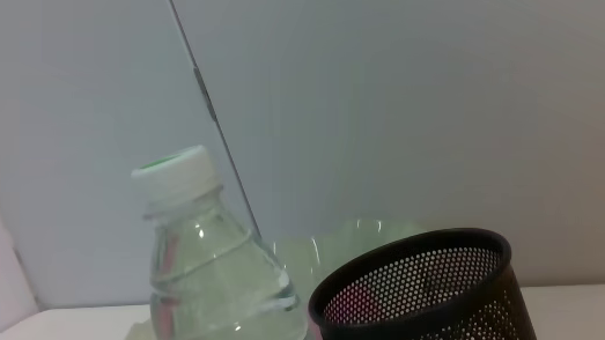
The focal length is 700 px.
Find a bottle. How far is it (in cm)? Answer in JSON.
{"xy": [218, 304], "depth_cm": 26.3}
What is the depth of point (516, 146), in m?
0.444
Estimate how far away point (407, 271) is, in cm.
31.4
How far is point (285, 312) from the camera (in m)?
0.273
